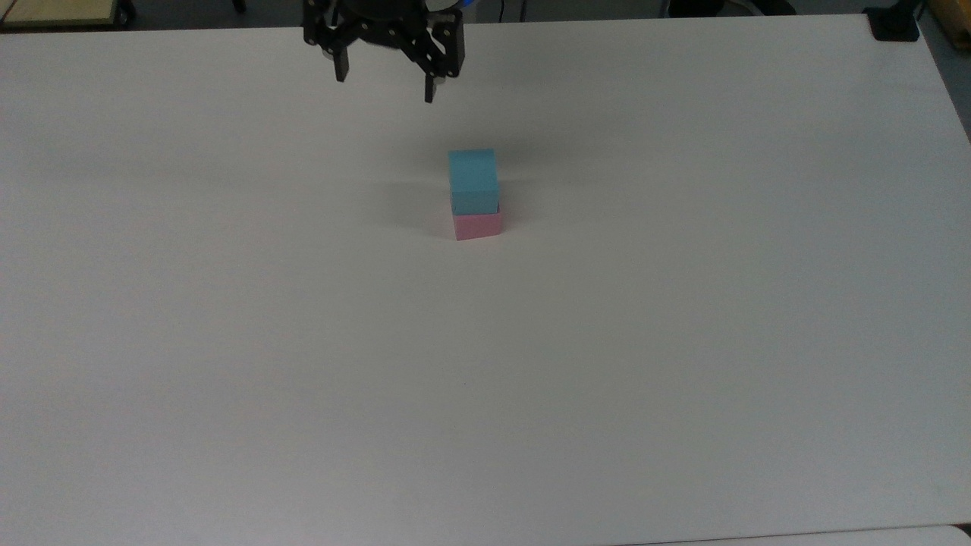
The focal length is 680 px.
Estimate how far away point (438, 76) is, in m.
0.654
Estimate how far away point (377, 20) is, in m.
0.606
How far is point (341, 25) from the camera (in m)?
0.640
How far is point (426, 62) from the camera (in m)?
0.635
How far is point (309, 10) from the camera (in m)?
0.612
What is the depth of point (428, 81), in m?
0.657
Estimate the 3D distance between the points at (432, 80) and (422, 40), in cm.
4.0
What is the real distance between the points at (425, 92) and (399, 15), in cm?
10.6
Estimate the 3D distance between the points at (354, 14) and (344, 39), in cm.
2.8
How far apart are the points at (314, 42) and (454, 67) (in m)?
0.138
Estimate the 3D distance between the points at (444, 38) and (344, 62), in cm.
12.9
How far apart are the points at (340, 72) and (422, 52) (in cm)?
9.8
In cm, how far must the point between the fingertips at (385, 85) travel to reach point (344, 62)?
4.6
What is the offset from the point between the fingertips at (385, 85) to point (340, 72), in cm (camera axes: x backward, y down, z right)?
1.5, -0.9, -4.3
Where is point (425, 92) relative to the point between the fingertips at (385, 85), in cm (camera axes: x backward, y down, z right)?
1.9, 1.2, 4.2
